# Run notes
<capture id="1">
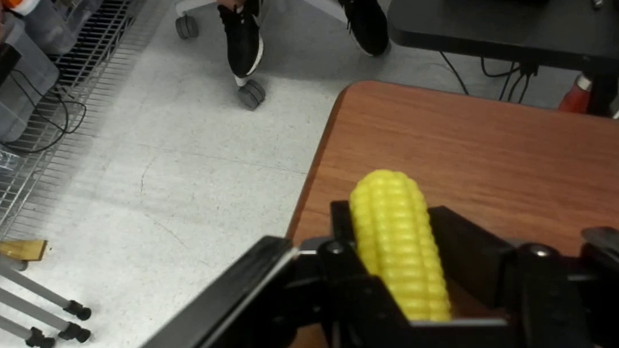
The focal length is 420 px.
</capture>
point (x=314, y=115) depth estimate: 43.9 in
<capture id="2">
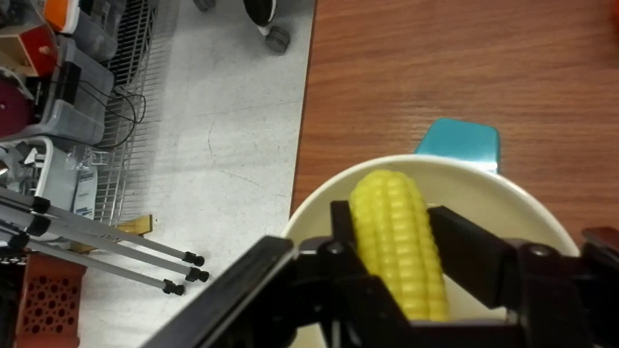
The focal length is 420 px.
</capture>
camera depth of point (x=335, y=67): 10.8 in
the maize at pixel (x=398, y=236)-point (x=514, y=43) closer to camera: the maize at pixel (x=398, y=236)
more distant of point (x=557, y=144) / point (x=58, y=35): point (x=58, y=35)
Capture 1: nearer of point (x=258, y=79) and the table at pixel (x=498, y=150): the table at pixel (x=498, y=150)
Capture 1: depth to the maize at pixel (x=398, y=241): 5.7 in
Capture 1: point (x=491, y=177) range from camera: 7.2 in
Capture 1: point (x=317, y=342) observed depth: 6.2 in
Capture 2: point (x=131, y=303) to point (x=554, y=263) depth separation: 42.7 in
